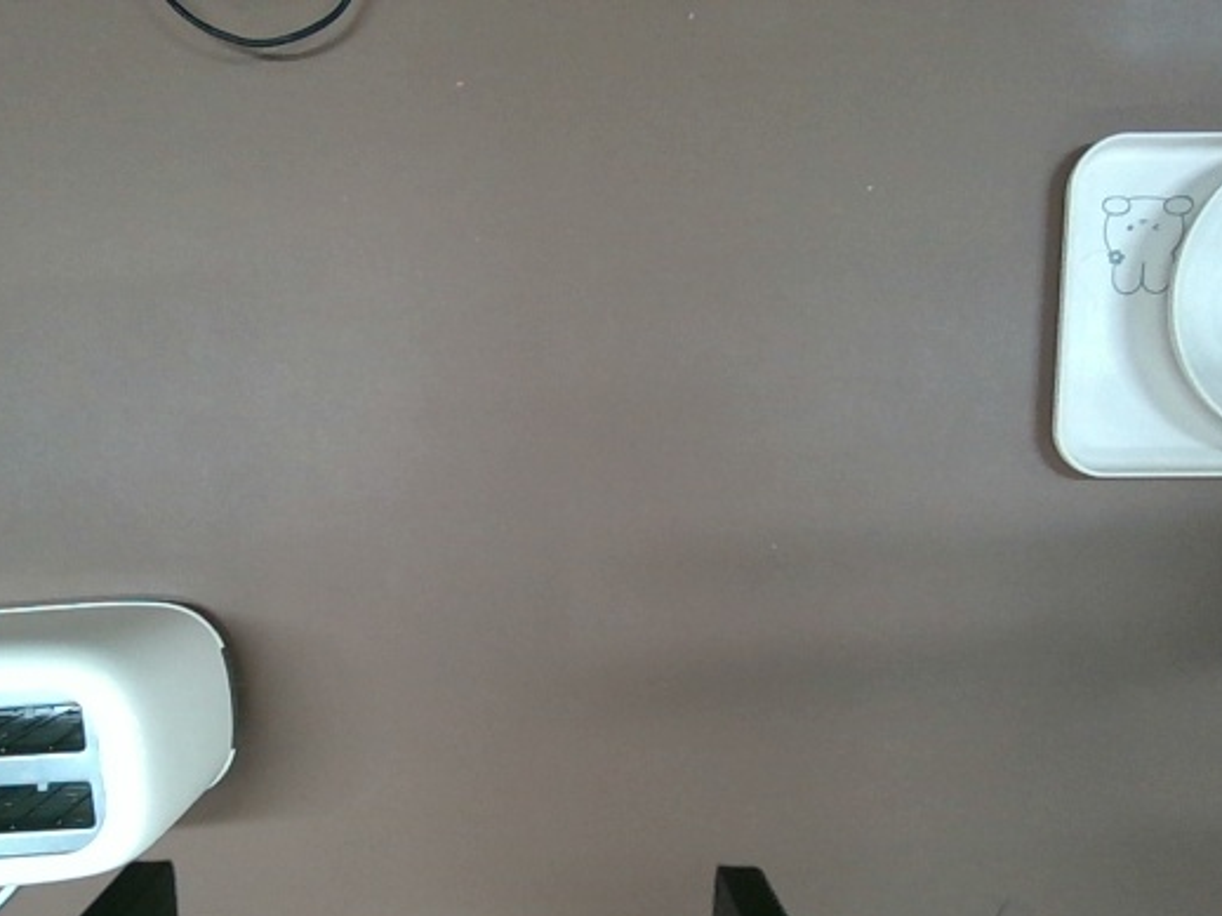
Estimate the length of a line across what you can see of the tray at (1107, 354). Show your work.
Real size ≈ 22.2 cm
Edge pixels: (1151, 135), (1151, 476)
Size in pixels = 476 − 135 = 341 px
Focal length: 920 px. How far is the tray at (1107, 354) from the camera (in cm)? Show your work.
Distance from the camera = focal length × real size / size in pixels = 920 × 22.2 / 341 = 59.9 cm
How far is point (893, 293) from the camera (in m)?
0.600
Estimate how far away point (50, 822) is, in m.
0.479
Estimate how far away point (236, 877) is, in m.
0.628
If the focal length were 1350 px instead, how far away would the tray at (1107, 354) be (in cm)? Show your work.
Distance from the camera = focal length × real size / size in pixels = 1350 × 22.2 / 341 = 87.9 cm
